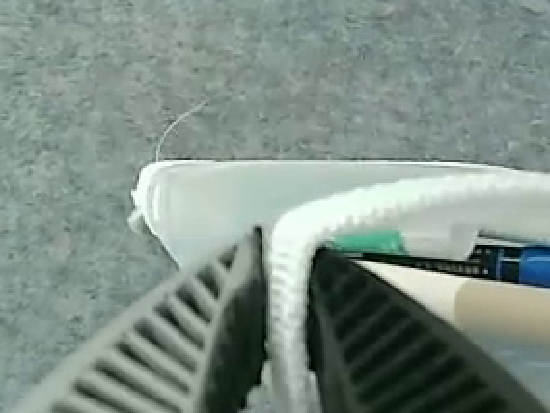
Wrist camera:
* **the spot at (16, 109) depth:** 32.6 centimeters.
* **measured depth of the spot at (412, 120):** 32.9 centimeters.
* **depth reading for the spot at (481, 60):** 34.0 centimeters.
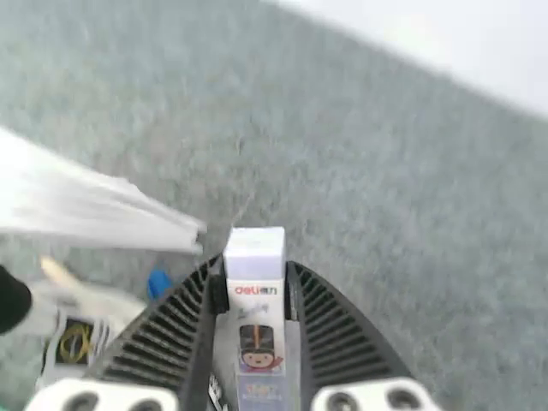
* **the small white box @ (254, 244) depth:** 12.6 centimeters.
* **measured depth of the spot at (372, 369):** 8.4 centimeters.
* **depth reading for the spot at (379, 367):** 8.4 centimeters.
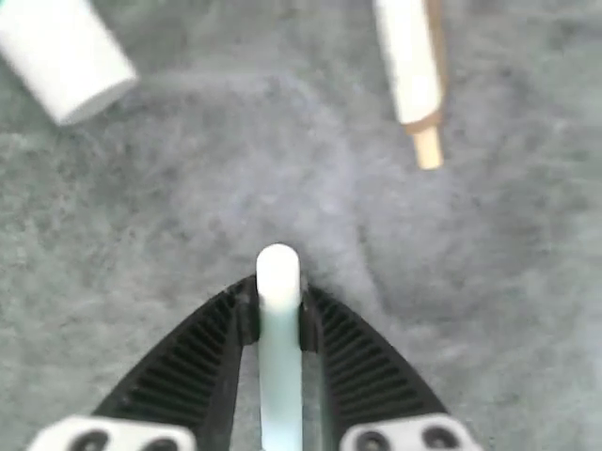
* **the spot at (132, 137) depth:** 10.5 centimeters.
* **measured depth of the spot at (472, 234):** 11.7 centimeters.
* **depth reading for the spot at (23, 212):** 10.9 centimeters.
